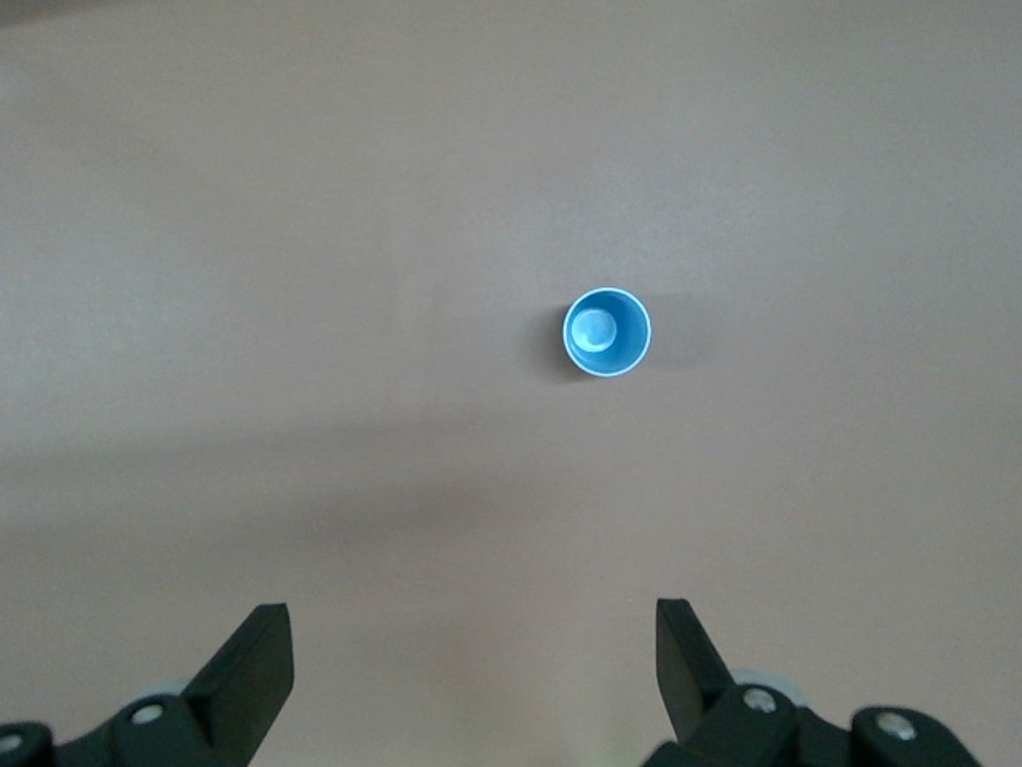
- the light-blue cup located at (609, 331) grasp width: 8.7 centimeters.
- the light-blue cup located at (609, 331) range from camera: 65.4 centimeters.
